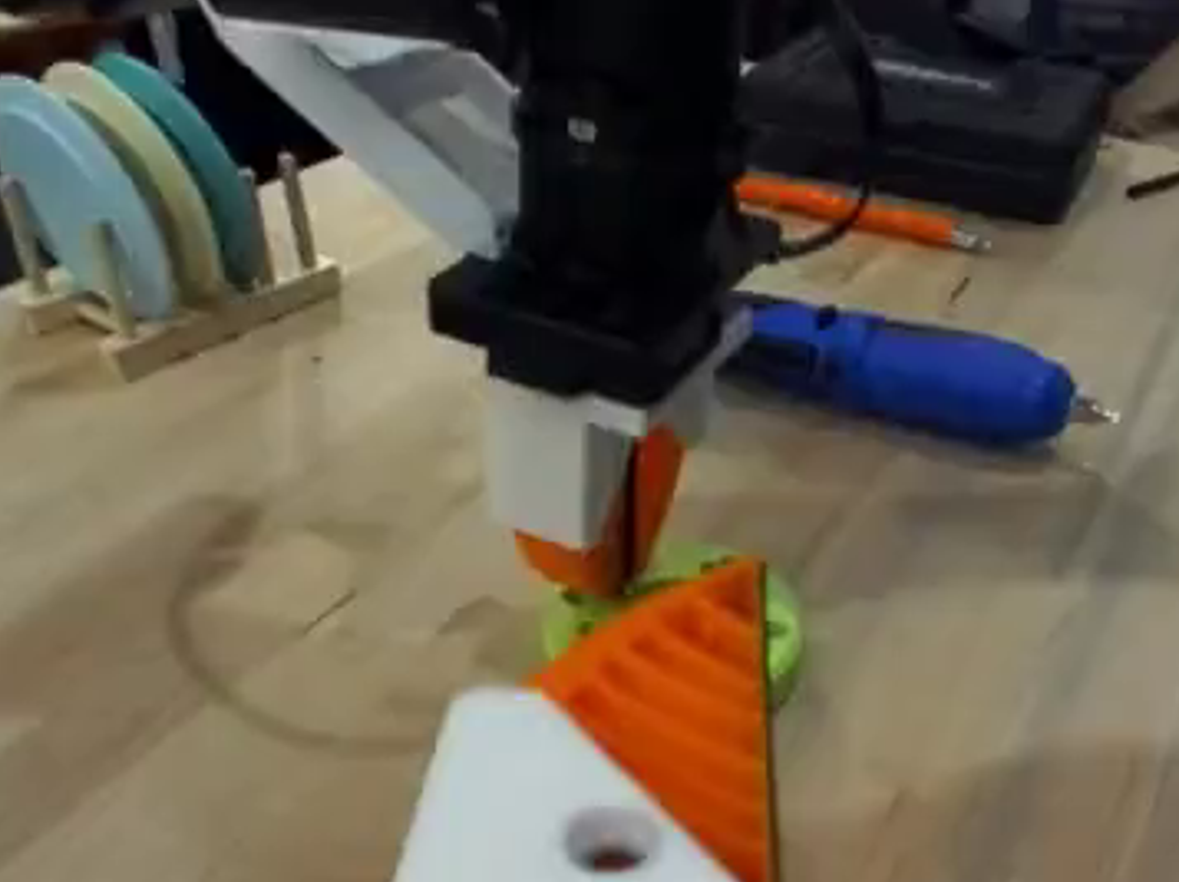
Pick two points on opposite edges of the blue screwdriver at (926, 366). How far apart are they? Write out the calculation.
Physical size ≈ 4.6 cm
Opposite edges: (913, 427), (935, 327)
Apparent size = √((935 − 913)² + (427 − 327)²) = 102 px
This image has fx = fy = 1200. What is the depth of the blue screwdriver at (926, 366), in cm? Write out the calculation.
Distance from the camera = focal length × physical size ÷ apparent size = 1200 × 4.6 ÷ 102 = 54.1 cm
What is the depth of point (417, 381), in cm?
56.5
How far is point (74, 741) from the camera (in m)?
0.38
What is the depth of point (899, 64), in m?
0.85
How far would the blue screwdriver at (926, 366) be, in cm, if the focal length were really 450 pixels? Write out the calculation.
Distance from the camera = focal length × physical size ÷ apparent size = 450 × 4.6 ÷ 102 = 20.3 cm
